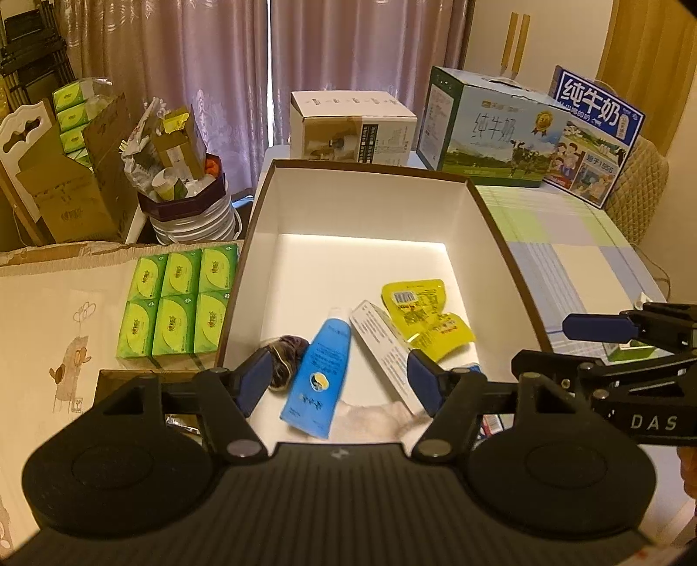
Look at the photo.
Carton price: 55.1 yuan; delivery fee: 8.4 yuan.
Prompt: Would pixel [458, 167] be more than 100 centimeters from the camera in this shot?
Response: no

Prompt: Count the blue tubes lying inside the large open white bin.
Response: One blue tube

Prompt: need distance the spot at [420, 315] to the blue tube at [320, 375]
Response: around 12.7 centimeters

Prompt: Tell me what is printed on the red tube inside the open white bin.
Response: The tube in the bin is blue, not red, and it has a round emblem printed near one end.

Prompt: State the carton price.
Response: 55.1 yuan

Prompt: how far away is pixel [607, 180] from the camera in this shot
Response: around 51.7 centimeters

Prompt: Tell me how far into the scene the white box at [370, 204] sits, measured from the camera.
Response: around 38.8 centimeters

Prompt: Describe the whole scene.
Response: A black gripper reaches over a large open white bin with a brown rim, which holds a few items including a tube and yellow packaging. Green packs are stacked to the left, and cartons stand on and around a table with a checked cloth on the right. Light purple curtains hang in the background.

